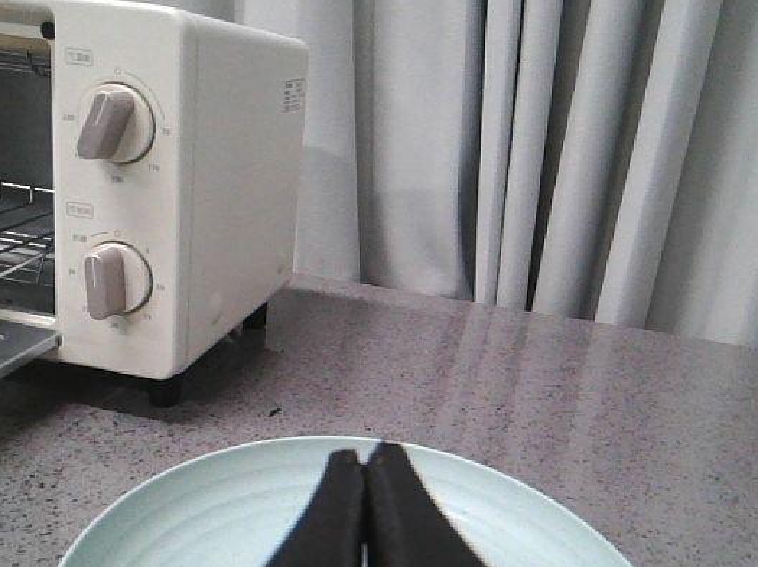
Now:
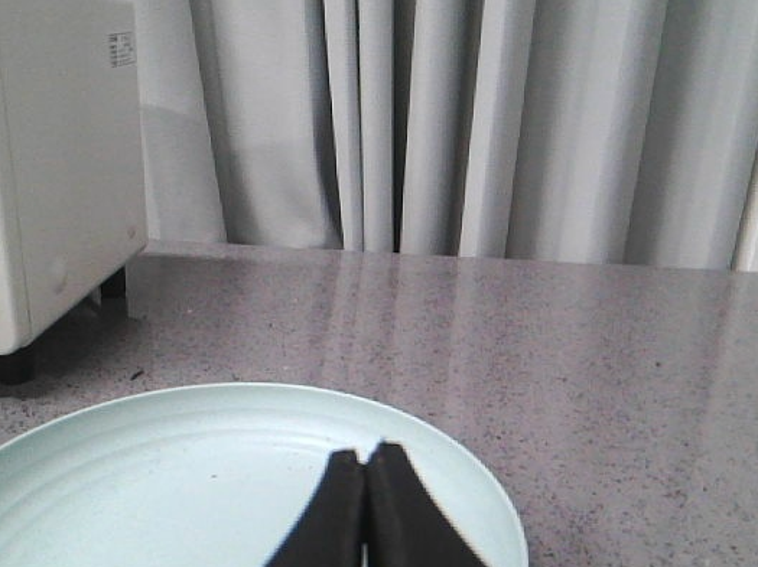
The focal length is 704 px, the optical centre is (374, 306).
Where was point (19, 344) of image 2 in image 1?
[174, 371]
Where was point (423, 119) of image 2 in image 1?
[573, 177]
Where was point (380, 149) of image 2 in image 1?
[524, 204]
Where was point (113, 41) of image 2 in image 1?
[288, 87]
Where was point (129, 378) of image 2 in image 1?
[267, 414]
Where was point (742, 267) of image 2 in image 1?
out of view
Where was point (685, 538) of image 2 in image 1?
out of view
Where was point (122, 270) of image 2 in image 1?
[266, 303]
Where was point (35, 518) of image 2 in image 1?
[179, 553]
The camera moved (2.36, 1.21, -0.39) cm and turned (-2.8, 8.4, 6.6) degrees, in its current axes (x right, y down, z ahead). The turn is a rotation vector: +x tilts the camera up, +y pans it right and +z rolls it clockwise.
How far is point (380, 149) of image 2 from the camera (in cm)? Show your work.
Same point in image 1: (524, 204)
Lens distortion: small
Corrected for the turn = (524, 204) rotated by (2.8, -8.4, -6.6) degrees = (405, 160)
Shift in x = 405 - 380 = 25 px
Pixels from centre = 405 - 374 = 31 px
Depth = (focal length × move right - pixels from centre × move ahead) / shift = (704 × 2.36 - 31 × (-0.39)) / 25 = (1661.44 - (-12.09)) / 25 = 1673.53 / 25 = 66.9 cm
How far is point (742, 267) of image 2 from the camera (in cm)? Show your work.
Same point in image 1: out of view, so can't triangulate
Depth by eye ≈ 70.2 cm
